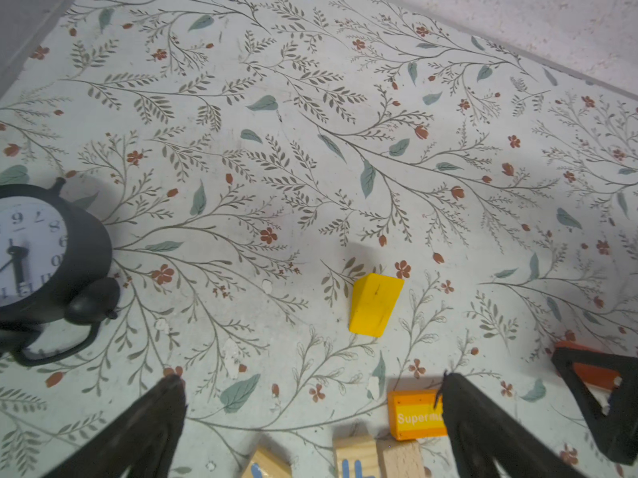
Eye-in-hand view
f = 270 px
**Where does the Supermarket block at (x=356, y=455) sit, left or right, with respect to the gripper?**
I'd say right.

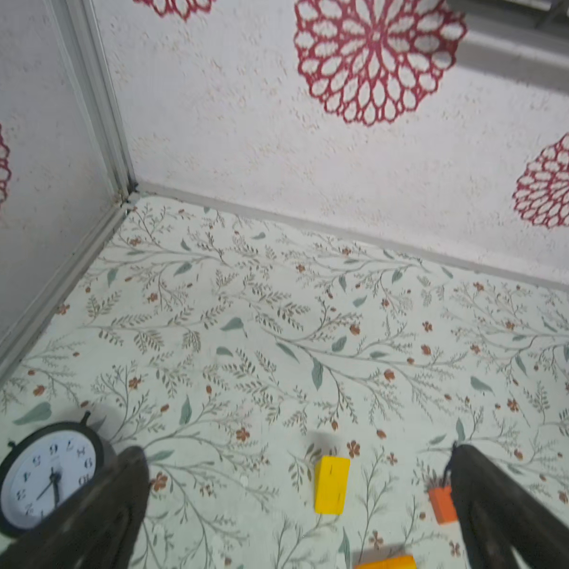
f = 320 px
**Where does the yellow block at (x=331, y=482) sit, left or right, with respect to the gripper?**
I'd say right.

